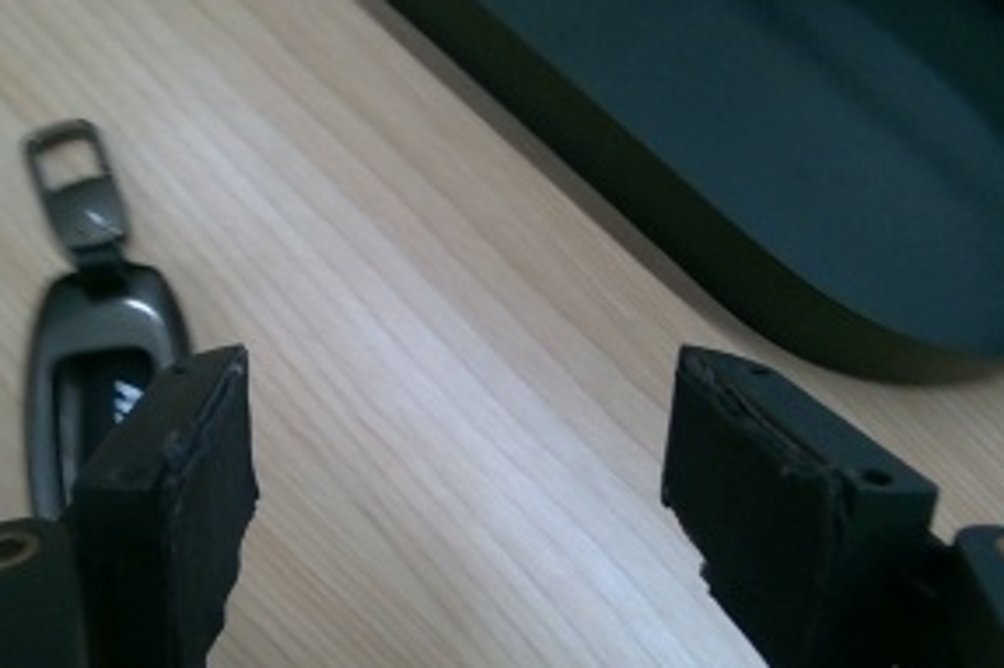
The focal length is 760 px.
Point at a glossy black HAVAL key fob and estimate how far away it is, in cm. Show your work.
Position in the image: (110, 337)
Edge pixels: (36, 318), (180, 318)
Size in pixels = 180 − 36 = 144 px
True size ≈ 3.4 cm
Distance = focal length × true size / size in pixels = 760 × 3.4 / 144 = 17.9 cm
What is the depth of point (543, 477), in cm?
19.6
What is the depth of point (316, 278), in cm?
21.0
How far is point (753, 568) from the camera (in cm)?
8.0
